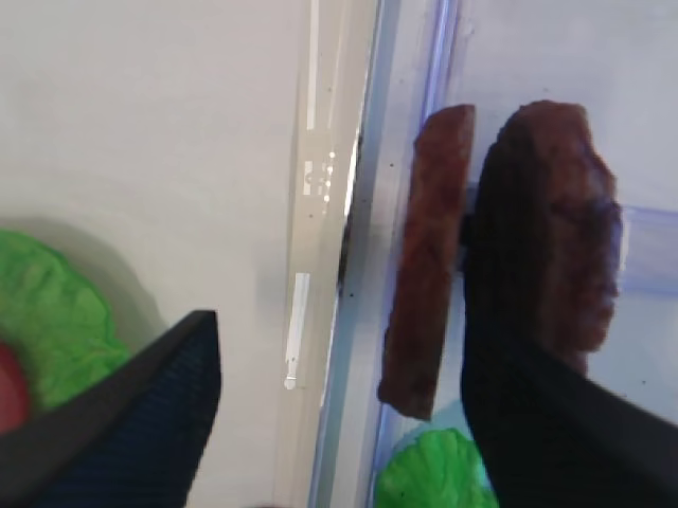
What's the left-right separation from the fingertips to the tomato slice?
Looks like 11.7 cm left.
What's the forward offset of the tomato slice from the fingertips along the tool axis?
4.9 cm from the fingertips.
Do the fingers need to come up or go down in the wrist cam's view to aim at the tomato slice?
That's a move down.
